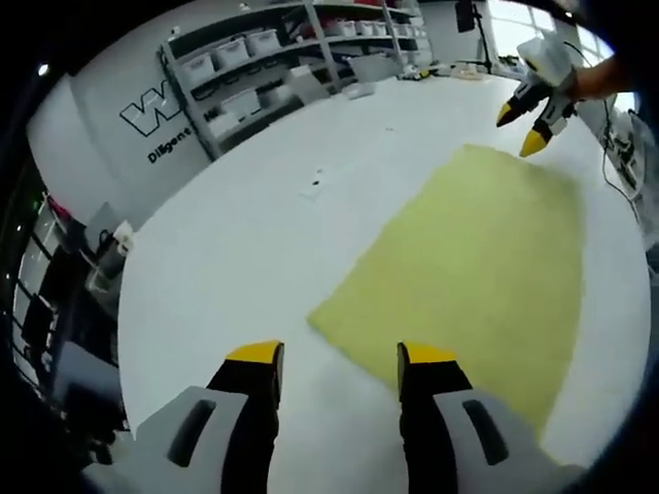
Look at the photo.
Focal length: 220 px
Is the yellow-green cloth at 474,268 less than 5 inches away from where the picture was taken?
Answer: No.
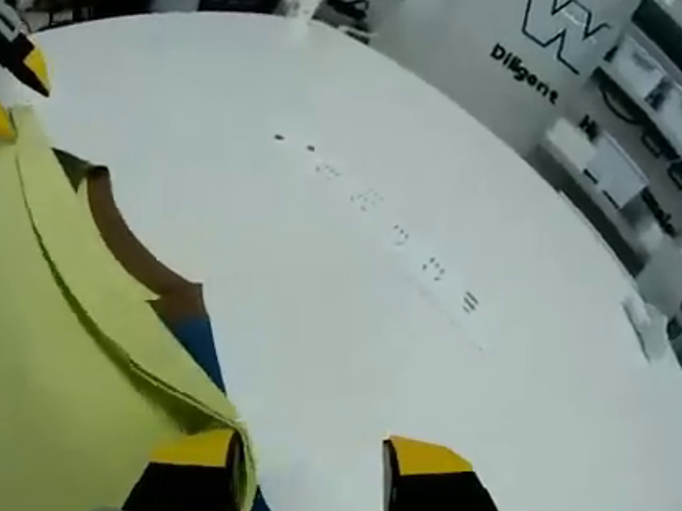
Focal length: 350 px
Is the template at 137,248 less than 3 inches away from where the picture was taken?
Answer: No.
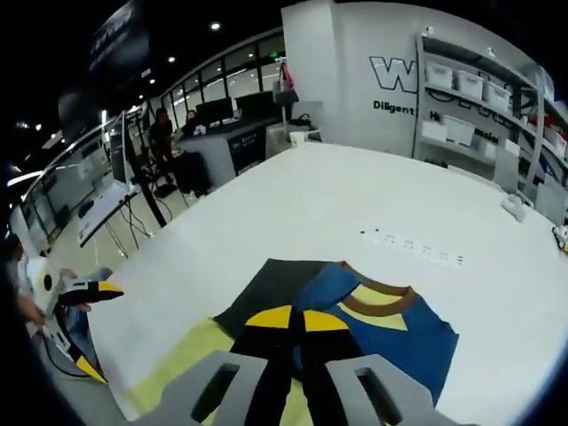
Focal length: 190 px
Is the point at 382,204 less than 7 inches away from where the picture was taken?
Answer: No.
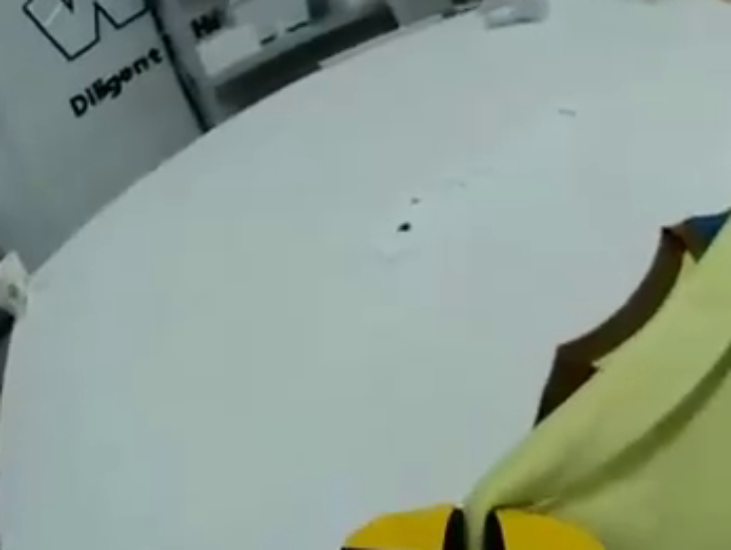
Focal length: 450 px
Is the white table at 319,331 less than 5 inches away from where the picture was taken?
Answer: No.
